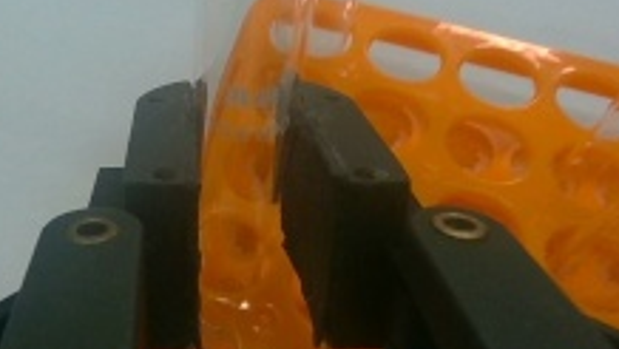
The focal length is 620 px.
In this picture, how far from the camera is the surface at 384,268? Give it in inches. 3.2 inches
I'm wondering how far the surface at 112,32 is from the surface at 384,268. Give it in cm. 17.1 centimetres
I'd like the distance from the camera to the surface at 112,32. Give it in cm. 21.8 centimetres
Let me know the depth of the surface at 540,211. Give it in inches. 5.4 inches
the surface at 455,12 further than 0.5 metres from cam no
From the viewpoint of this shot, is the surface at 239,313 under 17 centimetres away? yes
